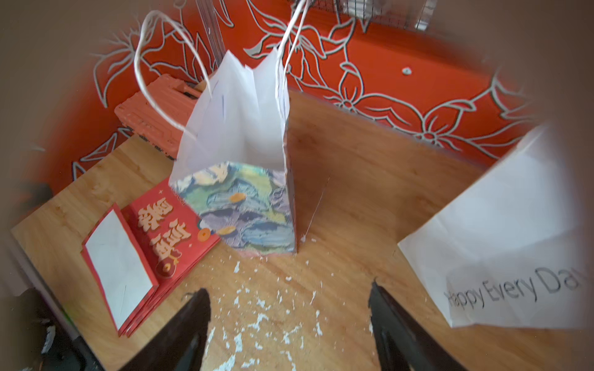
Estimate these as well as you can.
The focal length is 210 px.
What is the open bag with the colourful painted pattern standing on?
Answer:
It is standing on a wooden table.
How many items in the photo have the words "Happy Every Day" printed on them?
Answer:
There is one.
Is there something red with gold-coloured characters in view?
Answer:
Yes, there is a red item with gold-coloured characters on it.
Work out how far the surface at x=170, y=308 is from the camera's viewpoint. (Unit: centimeters) Roughly is fine.
Answer:
38 cm.
